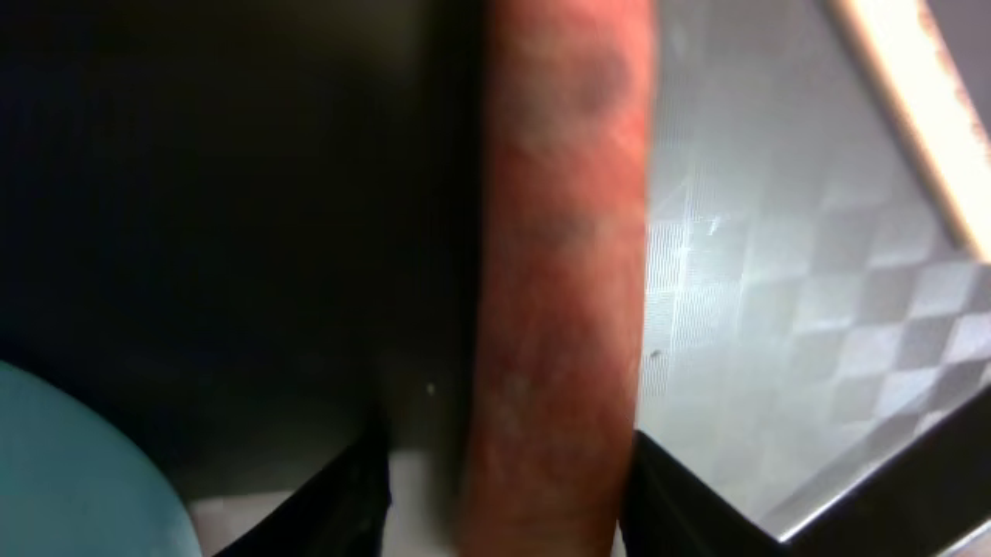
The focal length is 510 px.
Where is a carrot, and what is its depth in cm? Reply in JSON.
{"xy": [569, 93], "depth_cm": 6.8}
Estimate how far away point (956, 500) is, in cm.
11.2
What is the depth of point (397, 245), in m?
0.080
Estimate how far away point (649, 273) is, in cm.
8.8
